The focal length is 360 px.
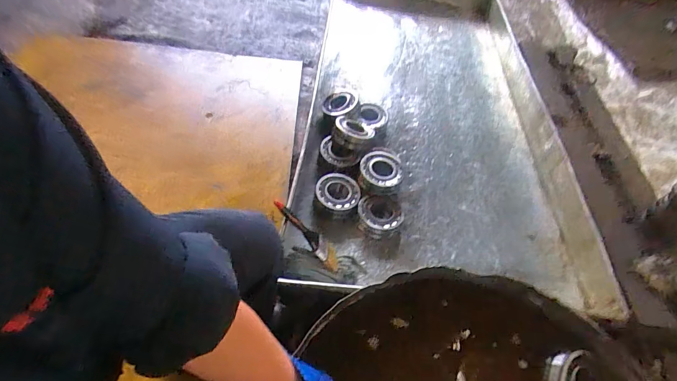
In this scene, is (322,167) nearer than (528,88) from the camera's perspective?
Yes

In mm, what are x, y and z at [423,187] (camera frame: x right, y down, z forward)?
(236, -9, 986)

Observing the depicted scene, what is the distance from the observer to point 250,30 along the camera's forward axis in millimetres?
1634

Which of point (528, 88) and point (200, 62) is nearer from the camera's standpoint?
point (528, 88)

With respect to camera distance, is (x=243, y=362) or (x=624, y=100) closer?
(x=243, y=362)

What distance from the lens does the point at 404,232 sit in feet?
2.901

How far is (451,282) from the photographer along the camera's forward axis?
0.584m

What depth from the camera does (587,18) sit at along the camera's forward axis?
1.814 metres

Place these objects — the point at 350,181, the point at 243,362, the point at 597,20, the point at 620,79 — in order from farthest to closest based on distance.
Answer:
the point at 597,20, the point at 620,79, the point at 350,181, the point at 243,362

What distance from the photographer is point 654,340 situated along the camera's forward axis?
2.773ft

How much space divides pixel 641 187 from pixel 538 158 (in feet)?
1.104

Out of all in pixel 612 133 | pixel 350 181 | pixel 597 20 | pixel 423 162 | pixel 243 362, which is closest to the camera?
pixel 243 362

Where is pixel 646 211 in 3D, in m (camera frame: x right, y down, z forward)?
(0.866, 0.060, 1.003)

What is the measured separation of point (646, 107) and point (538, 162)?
2.908 ft

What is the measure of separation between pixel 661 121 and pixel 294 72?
4.899ft

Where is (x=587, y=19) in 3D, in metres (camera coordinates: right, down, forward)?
(1.267, -0.869, 1.814)

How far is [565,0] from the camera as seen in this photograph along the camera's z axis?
1876 millimetres

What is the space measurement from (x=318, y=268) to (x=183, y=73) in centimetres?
99.4

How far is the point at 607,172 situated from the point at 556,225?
1.246ft

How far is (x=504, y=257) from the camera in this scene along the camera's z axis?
871mm

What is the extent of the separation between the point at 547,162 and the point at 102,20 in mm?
1819

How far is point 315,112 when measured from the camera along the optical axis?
106.3 centimetres

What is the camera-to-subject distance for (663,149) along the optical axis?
1.356m
